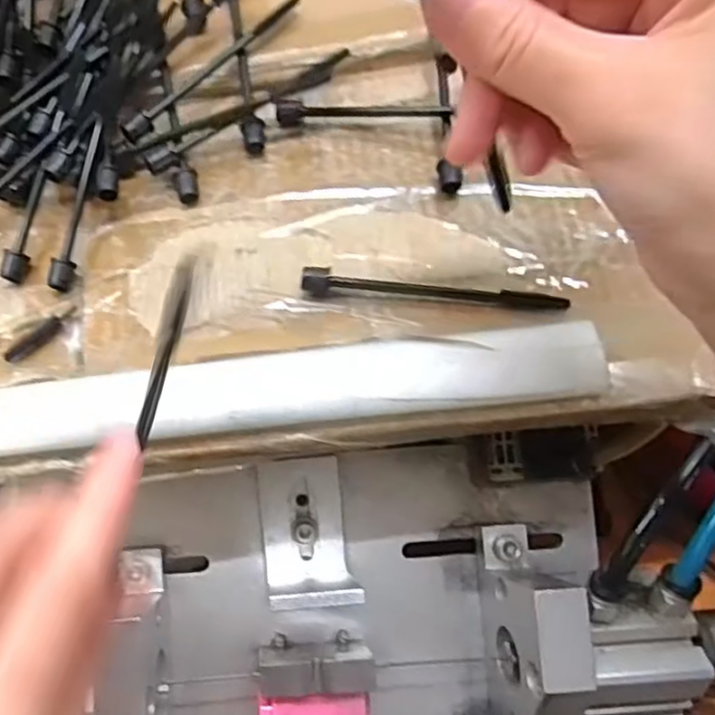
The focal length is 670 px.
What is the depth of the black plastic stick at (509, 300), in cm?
25.7
